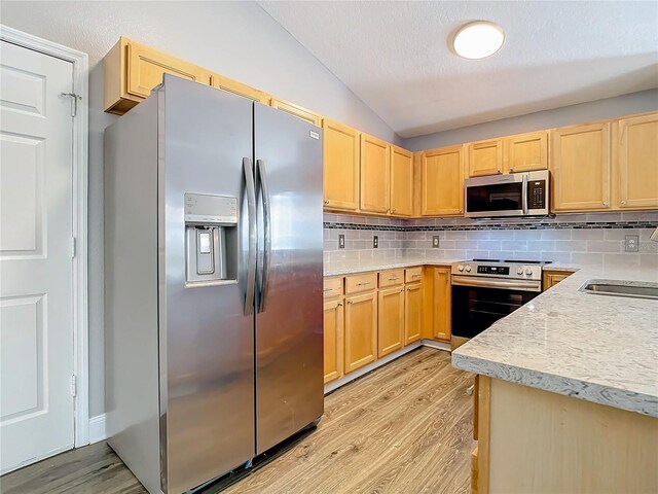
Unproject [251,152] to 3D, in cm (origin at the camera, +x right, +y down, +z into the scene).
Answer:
(-38, -47, 176)

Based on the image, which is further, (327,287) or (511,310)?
(511,310)

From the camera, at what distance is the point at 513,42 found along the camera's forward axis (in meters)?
2.64

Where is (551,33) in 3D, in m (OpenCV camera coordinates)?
(1.57, -1.51, 2.52)

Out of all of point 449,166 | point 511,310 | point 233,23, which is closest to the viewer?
point 233,23

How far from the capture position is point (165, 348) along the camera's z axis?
147 cm

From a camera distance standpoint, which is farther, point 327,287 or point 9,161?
point 327,287

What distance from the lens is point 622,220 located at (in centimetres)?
318

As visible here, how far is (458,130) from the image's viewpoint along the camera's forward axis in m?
4.06

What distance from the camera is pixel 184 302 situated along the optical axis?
4.98 ft

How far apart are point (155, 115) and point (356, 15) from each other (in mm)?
1873

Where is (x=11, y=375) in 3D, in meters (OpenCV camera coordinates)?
(-1.57, 0.63, 1.76)

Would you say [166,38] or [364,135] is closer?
[166,38]

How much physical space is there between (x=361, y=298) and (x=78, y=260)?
1907mm

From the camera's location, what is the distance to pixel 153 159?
1.54 m

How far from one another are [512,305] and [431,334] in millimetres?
909

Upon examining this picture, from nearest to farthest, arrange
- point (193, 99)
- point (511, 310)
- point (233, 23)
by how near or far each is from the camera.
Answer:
point (193, 99) → point (233, 23) → point (511, 310)

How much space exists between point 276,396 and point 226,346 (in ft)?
1.46

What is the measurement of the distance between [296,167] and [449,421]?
71.3 inches

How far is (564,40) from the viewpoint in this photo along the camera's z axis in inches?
101

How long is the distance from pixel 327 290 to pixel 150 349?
48.9 inches

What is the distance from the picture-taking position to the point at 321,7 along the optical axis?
264 cm

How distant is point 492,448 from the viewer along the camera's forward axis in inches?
28.5
